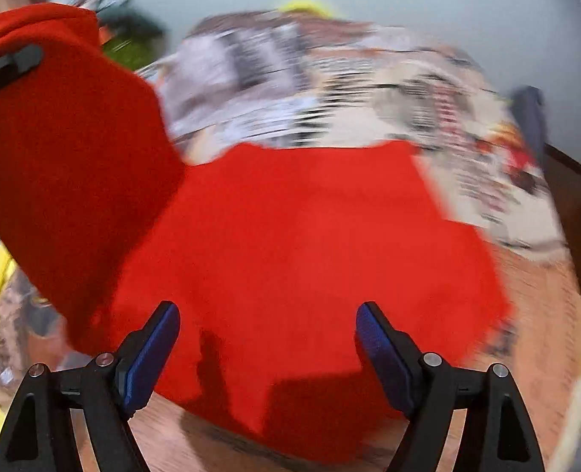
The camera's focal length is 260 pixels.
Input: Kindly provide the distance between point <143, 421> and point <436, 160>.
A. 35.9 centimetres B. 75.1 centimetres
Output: A. 35.9 centimetres
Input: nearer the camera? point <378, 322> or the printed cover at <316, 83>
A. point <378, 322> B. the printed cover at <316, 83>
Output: A. point <378, 322>
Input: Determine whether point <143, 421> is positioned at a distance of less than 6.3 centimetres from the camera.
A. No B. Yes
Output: A. No
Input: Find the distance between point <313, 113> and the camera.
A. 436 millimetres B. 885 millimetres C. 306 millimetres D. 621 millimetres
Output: C. 306 millimetres
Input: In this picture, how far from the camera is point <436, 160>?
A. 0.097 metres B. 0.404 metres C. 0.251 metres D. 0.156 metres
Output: C. 0.251 metres
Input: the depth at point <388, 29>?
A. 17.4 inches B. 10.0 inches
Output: A. 17.4 inches
